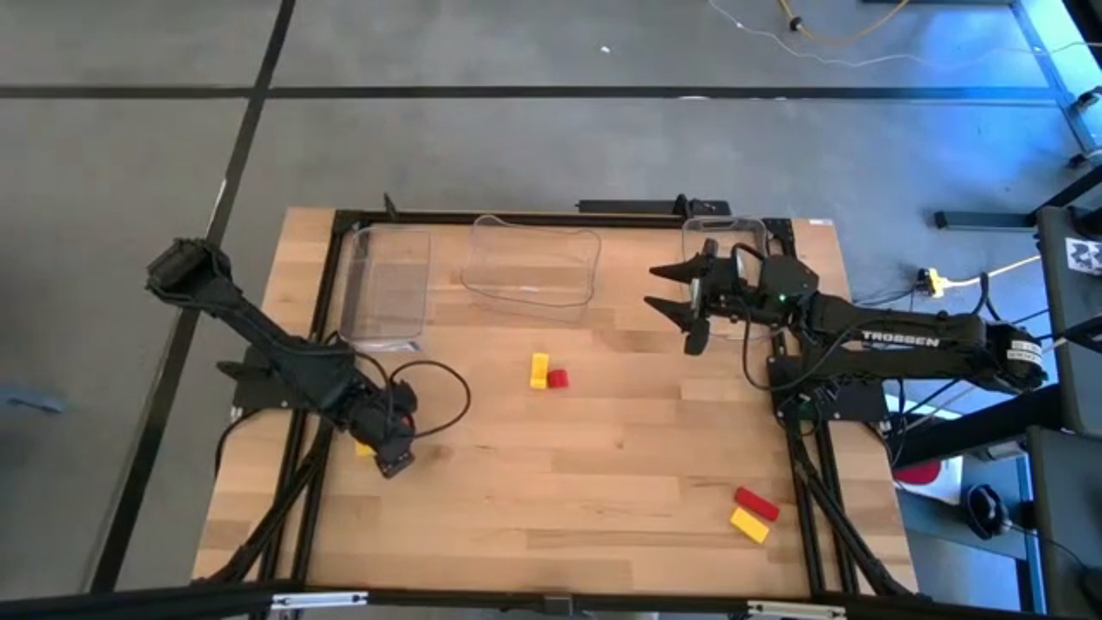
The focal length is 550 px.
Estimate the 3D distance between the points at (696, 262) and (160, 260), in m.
0.745
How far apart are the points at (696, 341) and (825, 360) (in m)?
0.271
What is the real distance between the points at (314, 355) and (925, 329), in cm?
82.7
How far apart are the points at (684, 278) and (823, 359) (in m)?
0.273
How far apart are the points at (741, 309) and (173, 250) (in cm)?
79.0
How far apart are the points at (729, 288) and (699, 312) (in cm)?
8.0
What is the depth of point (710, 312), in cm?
83.7
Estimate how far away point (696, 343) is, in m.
0.795
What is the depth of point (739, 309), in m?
0.815
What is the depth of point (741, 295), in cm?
81.5
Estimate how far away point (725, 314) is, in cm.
83.0
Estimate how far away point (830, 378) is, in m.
0.895
